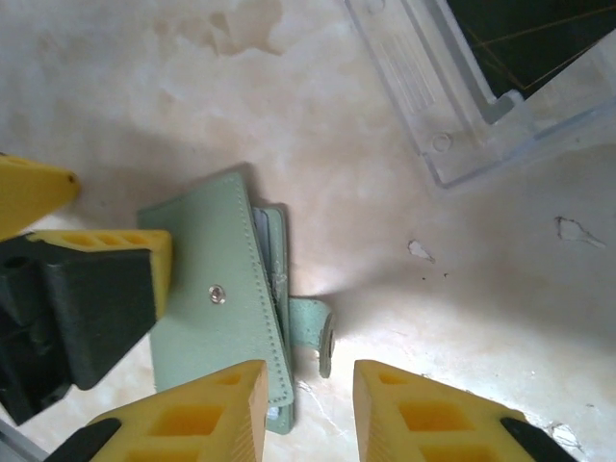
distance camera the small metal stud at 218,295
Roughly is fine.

About 17 cm

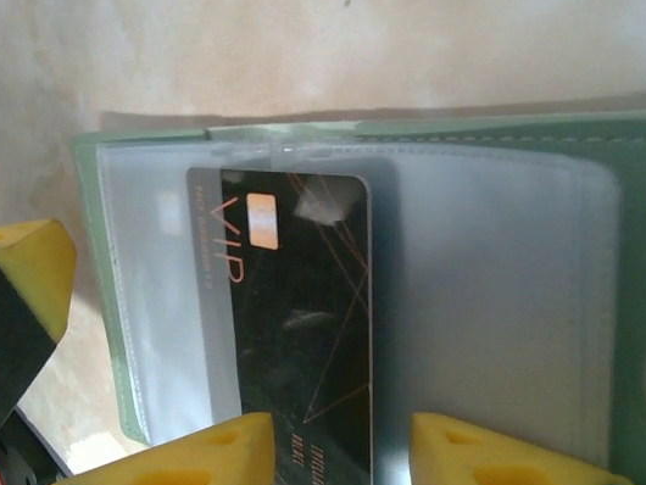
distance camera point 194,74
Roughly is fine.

About 12 cm

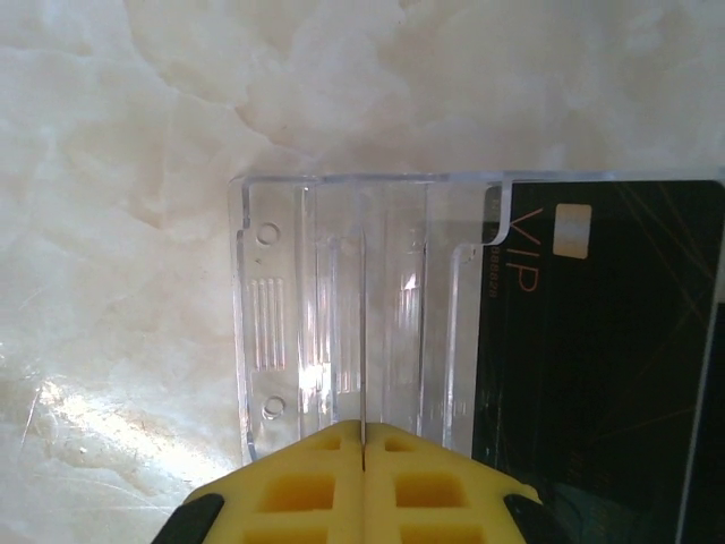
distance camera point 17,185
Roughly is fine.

About 13 cm

